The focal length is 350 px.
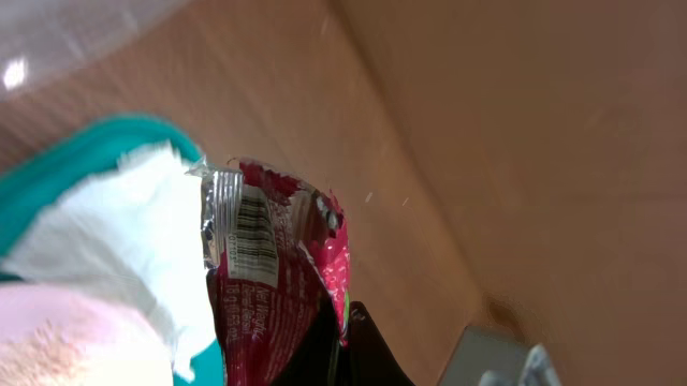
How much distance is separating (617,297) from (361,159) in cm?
36.4

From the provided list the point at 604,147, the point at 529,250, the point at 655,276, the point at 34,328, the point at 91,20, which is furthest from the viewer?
the point at 529,250

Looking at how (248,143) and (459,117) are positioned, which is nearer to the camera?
(248,143)

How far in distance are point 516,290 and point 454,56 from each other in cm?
38.1

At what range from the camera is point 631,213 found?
34.5cm

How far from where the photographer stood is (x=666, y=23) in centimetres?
23.9

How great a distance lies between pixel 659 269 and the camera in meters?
0.37

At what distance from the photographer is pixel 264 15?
1.104ft

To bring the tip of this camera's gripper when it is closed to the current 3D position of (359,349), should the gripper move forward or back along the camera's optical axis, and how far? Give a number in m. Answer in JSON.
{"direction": "back", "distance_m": 0.029}

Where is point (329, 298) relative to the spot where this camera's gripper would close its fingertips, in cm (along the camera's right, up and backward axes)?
(-0.3, 0.6, 0.4)

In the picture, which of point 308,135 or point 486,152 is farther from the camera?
point 486,152

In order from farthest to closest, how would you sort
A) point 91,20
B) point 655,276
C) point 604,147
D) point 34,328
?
point 655,276, point 604,147, point 91,20, point 34,328

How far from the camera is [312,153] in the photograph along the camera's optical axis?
369 mm

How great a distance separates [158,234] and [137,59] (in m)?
0.14

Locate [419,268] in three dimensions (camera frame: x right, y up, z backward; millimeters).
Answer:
(102, -102, -477)

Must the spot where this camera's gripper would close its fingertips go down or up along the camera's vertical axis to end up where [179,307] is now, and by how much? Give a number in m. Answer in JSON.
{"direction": "down", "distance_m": 0.056}

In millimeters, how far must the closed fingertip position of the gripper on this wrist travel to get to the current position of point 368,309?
339

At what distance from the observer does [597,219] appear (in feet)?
1.22

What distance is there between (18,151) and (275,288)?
231 mm

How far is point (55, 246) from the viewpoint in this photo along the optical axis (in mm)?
220

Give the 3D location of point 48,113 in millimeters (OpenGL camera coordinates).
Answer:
(-199, 54, -231)

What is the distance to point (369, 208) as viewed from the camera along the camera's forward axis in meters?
0.42

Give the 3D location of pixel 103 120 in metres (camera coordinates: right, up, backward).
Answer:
(-0.173, 0.053, -0.247)

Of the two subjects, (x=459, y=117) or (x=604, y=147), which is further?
(x=459, y=117)

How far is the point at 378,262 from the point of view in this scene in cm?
42.7

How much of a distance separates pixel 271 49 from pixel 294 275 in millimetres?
298

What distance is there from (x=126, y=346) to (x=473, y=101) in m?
0.38
